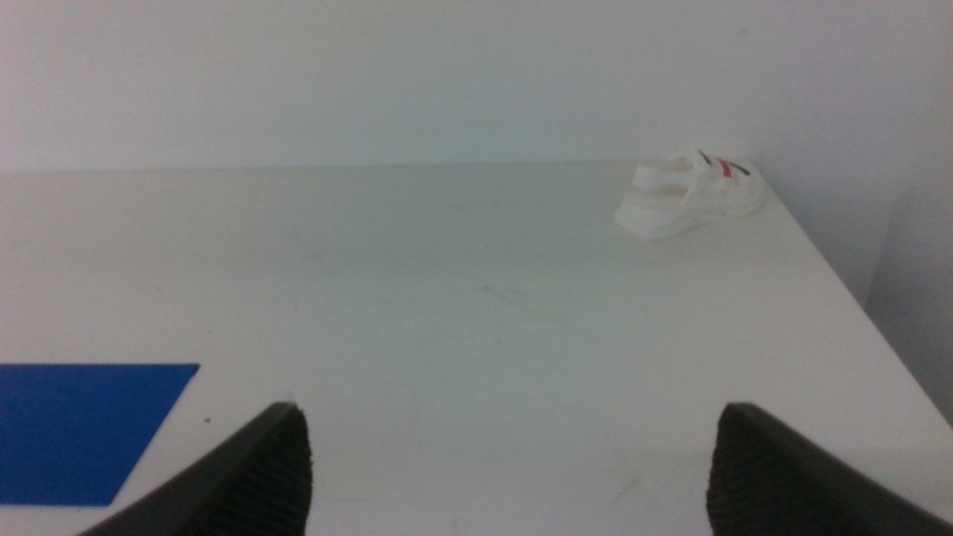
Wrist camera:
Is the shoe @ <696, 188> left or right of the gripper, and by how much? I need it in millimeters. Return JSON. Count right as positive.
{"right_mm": 151}
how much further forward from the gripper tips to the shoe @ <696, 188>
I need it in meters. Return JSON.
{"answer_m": 0.378}
